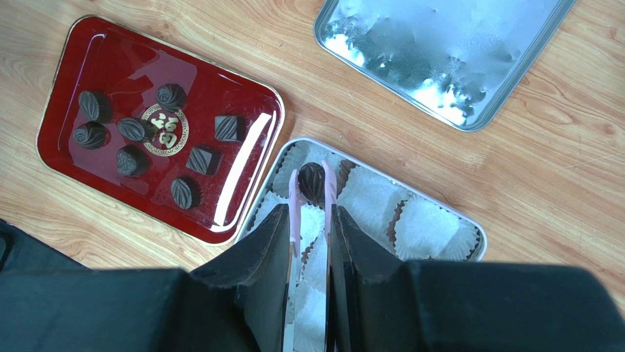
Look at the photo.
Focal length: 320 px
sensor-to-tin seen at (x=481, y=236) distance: 25.1 cm
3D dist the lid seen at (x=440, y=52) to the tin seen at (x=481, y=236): 16.9 cm
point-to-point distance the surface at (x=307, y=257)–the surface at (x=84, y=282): 27.0 cm
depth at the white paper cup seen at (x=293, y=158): 29.4 cm
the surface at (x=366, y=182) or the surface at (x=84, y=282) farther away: the surface at (x=366, y=182)
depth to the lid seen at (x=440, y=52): 29.1 cm
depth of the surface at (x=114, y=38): 32.8 cm
